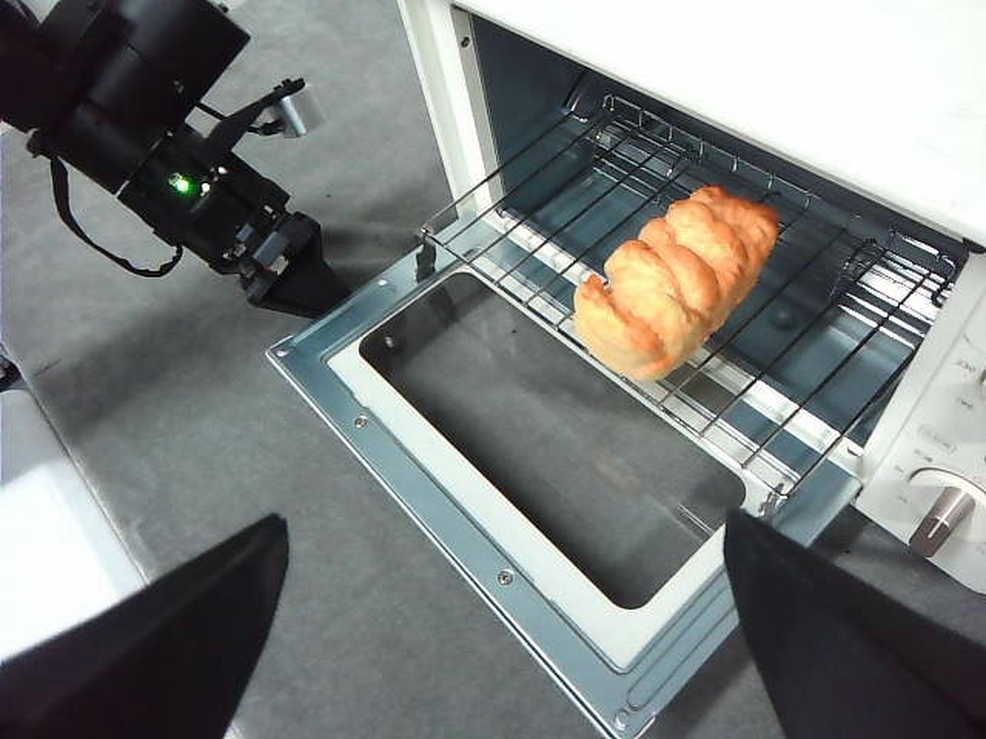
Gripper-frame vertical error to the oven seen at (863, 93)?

Shift 2.9 inches up.

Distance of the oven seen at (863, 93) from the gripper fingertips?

It's 7.9 inches.

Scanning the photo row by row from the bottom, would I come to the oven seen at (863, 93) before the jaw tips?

No.

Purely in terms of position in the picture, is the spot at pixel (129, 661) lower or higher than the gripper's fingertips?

In the picture, the spot at pixel (129, 661) appears lower than the gripper's fingertips.

